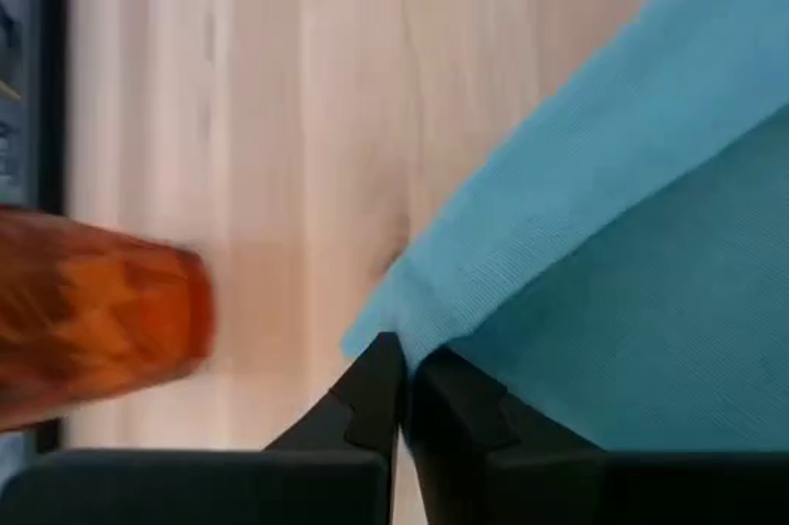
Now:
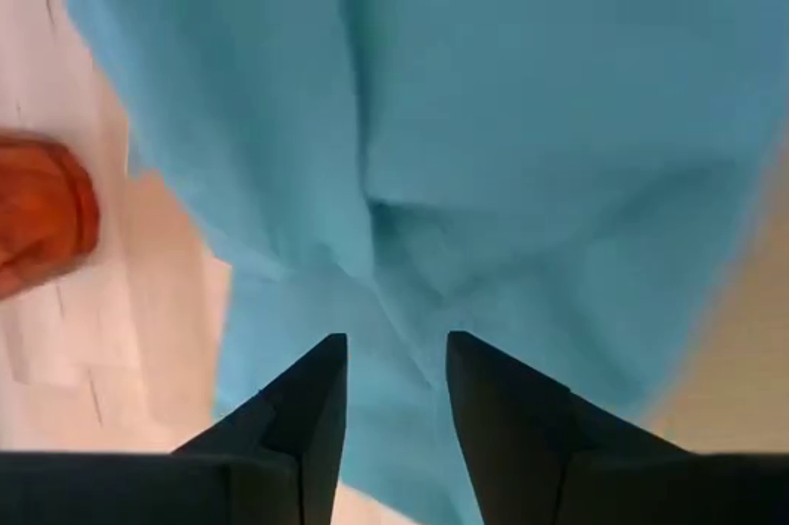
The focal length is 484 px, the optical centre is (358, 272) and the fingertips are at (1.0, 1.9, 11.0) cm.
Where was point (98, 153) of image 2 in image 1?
[223, 264]
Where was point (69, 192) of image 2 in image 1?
[188, 296]
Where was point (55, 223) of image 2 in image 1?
[173, 324]
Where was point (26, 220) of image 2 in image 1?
[150, 316]
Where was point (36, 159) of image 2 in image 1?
[168, 262]
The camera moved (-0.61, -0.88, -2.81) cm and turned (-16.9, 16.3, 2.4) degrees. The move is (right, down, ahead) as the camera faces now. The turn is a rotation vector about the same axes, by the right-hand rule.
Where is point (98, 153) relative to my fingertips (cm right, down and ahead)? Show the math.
In image 1: (223, 264)
Lens distortion: small
With the camera's turn undone = (223, 264) rotated by (16.9, -16.3, -2.4) degrees = (40, 114)
Shift in x = 40 - 98 = -58 px
Pixels from centre = 40 - 358 = -318 px
Depth = (focal length · move right - pixels from centre · move ahead) / shift = (484 · (-0.61) - (-318) · (-2.81)) / (-58) = (-295.24 - 893.58) / (-58) = -1188.82 / (-58) = 20.5 cm
Right of the camera = (x - centre x) · depth / focal length = (98 - 358) · 20.5 / 484 = -11.0 cm
Down from the camera = (y - centre y) · depth / focal length = (153 - 272) · 20.5 / 484 = -5.0 cm
From the fingertips = (right, down, depth) - fingertips = (-11.0, -5.0, 20.5) - (1.0, 1.9, 11.0) = (-12.0, -6.9, 9.5) cm
Between the fingers? no
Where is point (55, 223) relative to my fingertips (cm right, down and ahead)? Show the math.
In image 1: (173, 324)
Lens distortion: small
With the camera's turn undone = (173, 324) rotated by (16.9, -16.3, -2.4) degrees = (-14, 188)
Shift in x = -14 - 55 = -69 px
Pixels from centre = -14 - 358 = -372 px
Depth = (focal length · move right - pixels from centre · move ahead) / shift = (484 · (-0.61) - (-372) · (-2.81)) / (-69) = (-295.24 - 1045.32) / (-69) = -1340.56 / (-69) = 19.4 cm
Right of the camera ≈ -12.3 cm
Down from the camera ≈ -2.0 cm
From the fingertips = (right, down, depth) - fingertips = (-12.3, -2.0, 19.4) - (1.0, 1.9, 11.0) = (-13.3, -3.9, 8.4) cm
Between the fingers? no
